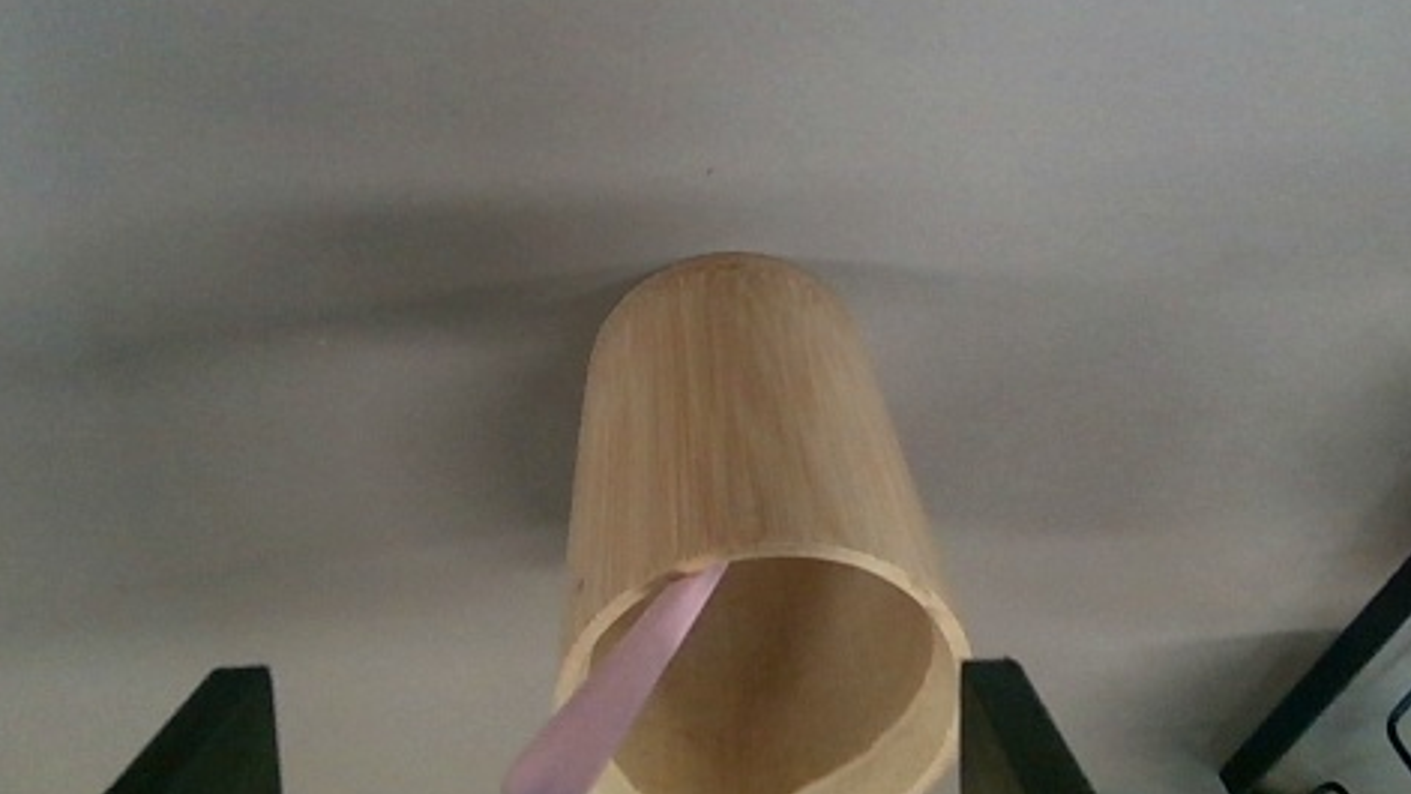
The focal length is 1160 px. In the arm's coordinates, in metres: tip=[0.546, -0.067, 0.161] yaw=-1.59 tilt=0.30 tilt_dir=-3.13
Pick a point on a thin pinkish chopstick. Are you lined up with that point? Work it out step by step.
Thin pinkish chopstick: pixel (609, 702)
Going straight down, the gripper lands at: (622, 675)
Offset right in the image ≈ 0.000 m
Offset up in the image ≈ 0.007 m (measured parallel to the ground, though from here the point appears below the landing spot)
Image right, in the arm's axes = (cos(yaw), sin(yaw)) = (cos(-1.59), sin(-1.59)) = (-0.019, -1.000)
Image up, in the arm's axes = (-sin(yaw), cos(yaw)) = (1.000, -0.019)
Move = offset right × image right + offset up × image up = 0.000 × (-0.019, -1.000) + 0.007 × (1.000, -0.019) = (0.007, 0.000) m
Goal = tip + move = (0.546, -0.067) + (0.007, 0.000) = (0.553, -0.067) m
Distance to move = √(0.007² + 0.000²) = 0.007 m
Lined up (within 0.02 m)? 0.007 < 0.02, so yes
